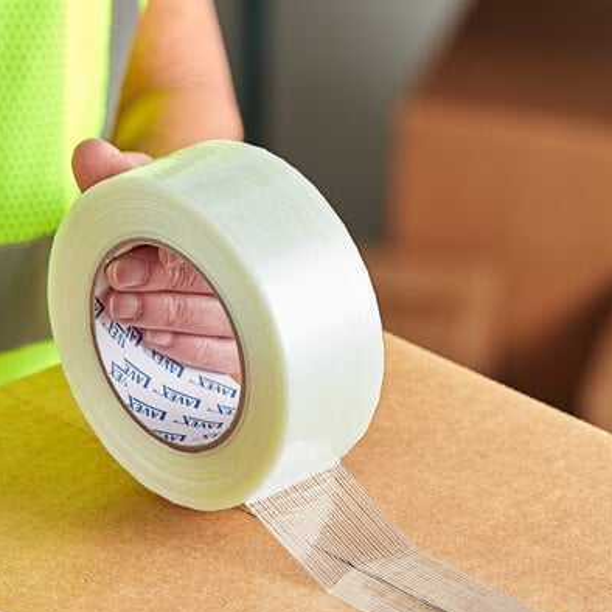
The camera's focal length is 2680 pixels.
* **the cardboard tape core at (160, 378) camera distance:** 101.1 cm.
